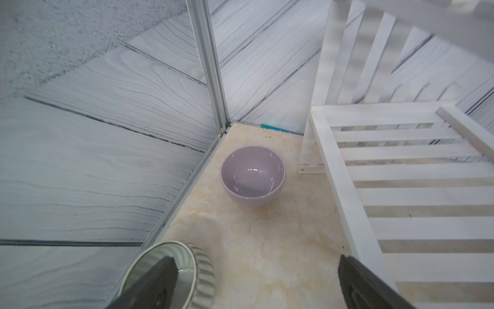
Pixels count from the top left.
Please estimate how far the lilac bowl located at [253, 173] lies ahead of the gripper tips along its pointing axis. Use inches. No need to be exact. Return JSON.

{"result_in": 9}

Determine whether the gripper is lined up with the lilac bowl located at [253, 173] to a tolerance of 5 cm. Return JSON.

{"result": false}

